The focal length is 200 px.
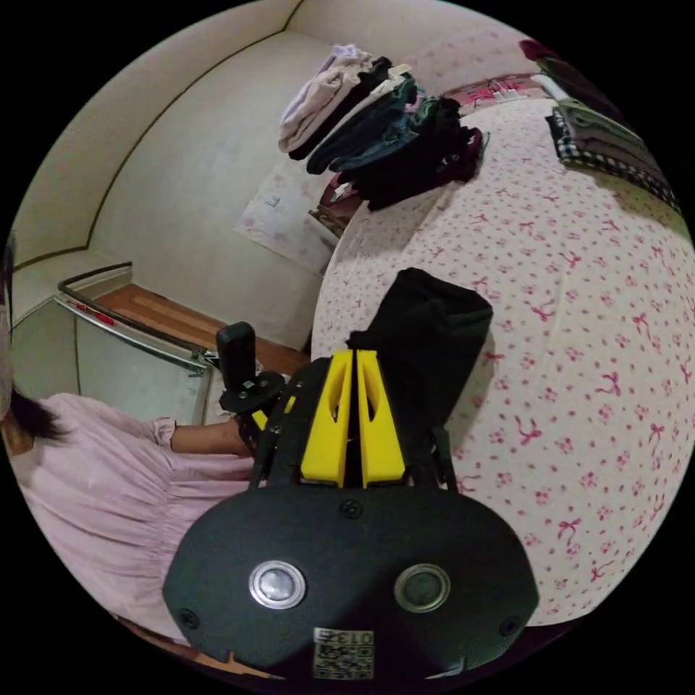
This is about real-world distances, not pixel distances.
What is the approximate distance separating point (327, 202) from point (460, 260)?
2202 mm

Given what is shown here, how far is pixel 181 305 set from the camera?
1.794 metres

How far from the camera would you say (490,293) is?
0.949 ft

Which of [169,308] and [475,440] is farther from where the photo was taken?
[169,308]

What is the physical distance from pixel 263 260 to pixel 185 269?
3.007ft

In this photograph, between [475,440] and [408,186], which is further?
[408,186]

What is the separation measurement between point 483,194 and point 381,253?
1.120ft

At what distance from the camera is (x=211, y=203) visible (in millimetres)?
1521

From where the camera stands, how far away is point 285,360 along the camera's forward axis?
90.33 inches

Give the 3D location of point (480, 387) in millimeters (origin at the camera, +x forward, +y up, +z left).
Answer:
(263, -50, -195)

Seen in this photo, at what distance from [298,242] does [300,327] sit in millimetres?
1073

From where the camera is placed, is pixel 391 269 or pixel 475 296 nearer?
pixel 475 296

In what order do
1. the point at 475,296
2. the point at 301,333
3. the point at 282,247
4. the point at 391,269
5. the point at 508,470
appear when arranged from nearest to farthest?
1. the point at 508,470
2. the point at 475,296
3. the point at 391,269
4. the point at 282,247
5. the point at 301,333

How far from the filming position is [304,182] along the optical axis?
5.987ft

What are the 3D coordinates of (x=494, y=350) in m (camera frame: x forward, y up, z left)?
(0.262, 0.006, -0.221)

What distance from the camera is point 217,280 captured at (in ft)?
6.344

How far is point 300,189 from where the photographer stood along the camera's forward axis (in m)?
1.847

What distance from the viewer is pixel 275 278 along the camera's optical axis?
2.205 meters

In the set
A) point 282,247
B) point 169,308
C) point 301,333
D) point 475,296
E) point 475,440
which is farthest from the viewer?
point 301,333

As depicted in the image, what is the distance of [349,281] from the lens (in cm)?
67.0

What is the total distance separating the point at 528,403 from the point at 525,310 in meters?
0.140

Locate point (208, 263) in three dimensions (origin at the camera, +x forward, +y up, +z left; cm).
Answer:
(180.5, 100.2, 154.4)

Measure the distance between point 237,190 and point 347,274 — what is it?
6.864 feet
